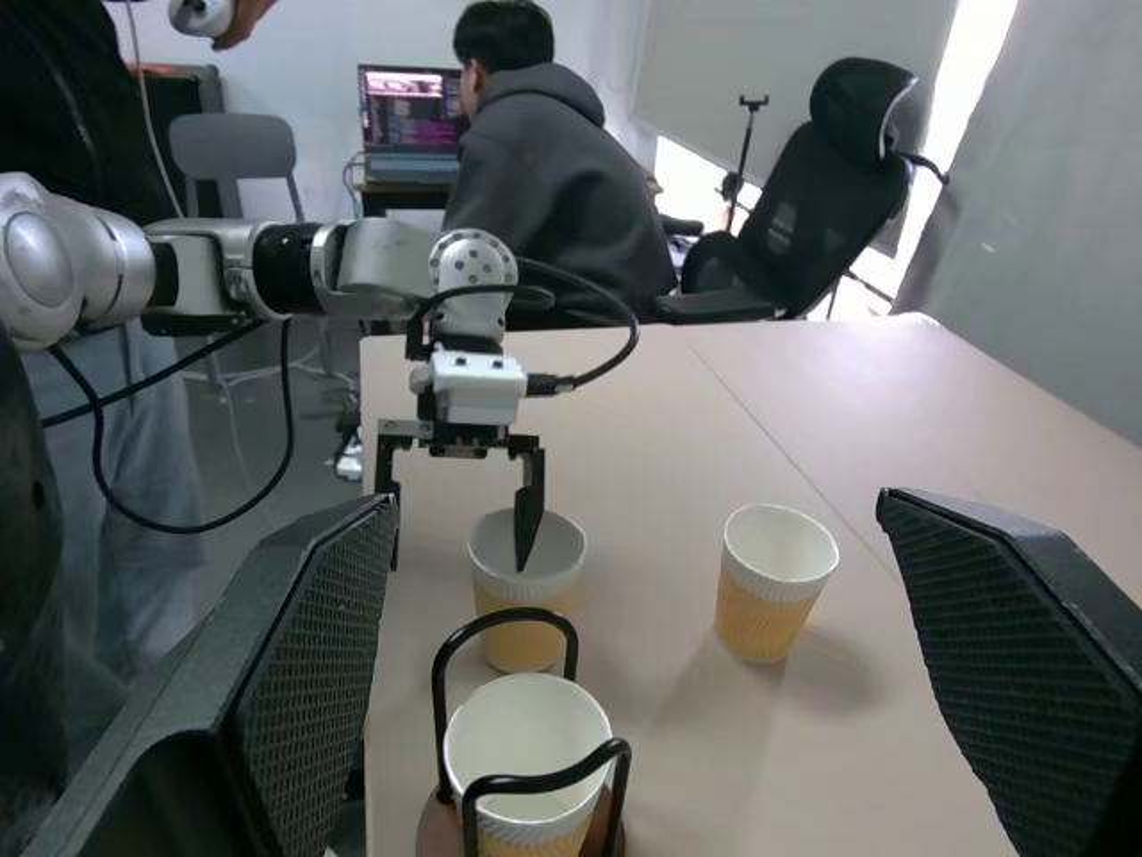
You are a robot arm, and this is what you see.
To get to the holder at (616, 750), which way along the depth axis does the cup move, closer to the camera or farther from it? closer
if the fingers only open to 1.8 in, is the cup narrow enough for them? Reply YES or NO. NO
Horizontal centring check: should the cup move left or right, with the camera held still? left
